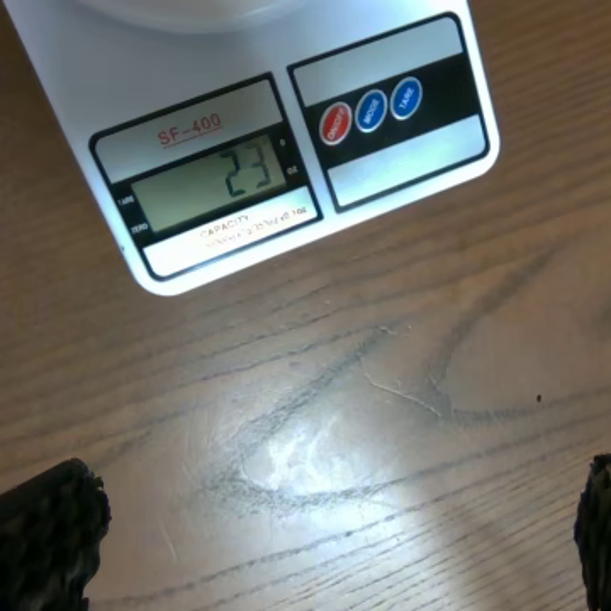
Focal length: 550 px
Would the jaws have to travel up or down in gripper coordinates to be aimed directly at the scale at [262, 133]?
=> Shift up.
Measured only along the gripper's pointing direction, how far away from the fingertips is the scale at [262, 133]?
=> It's 0.133 m.
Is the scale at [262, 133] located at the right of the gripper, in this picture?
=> No.
